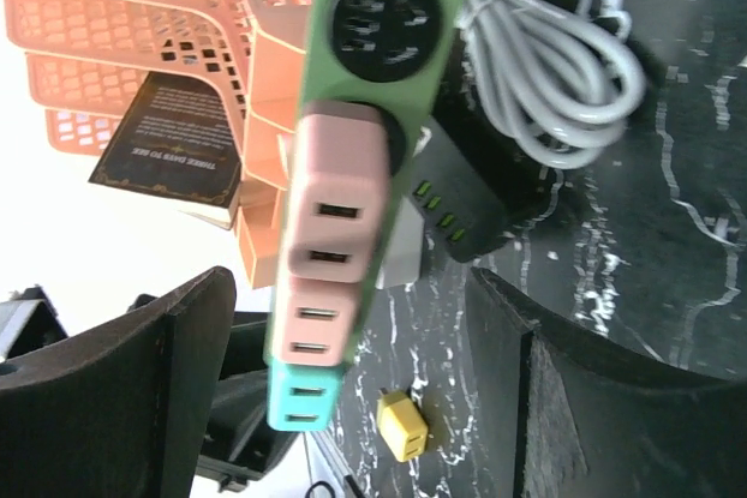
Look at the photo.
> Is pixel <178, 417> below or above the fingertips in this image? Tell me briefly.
Pixel <178, 417> appears below the fingertips in the image.
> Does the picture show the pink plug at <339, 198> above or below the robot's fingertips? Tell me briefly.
The pink plug at <339, 198> appears above the robot's fingertips in the picture.
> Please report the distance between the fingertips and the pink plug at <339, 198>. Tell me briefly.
roughly 24 mm
